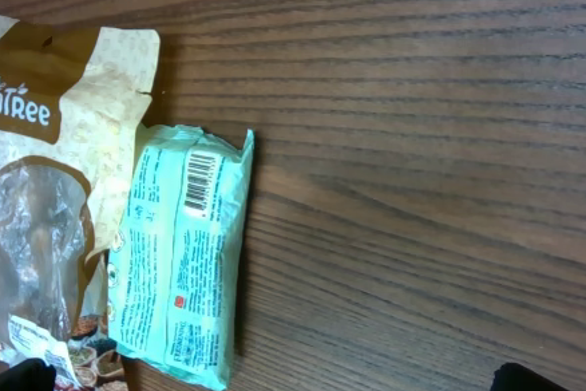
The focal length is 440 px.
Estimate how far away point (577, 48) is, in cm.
14.7
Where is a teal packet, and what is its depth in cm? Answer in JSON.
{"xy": [178, 240], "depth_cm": 20.4}
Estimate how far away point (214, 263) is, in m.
0.193
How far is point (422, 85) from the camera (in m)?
0.169
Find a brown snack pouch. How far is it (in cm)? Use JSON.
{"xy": [44, 87], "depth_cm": 20.9}
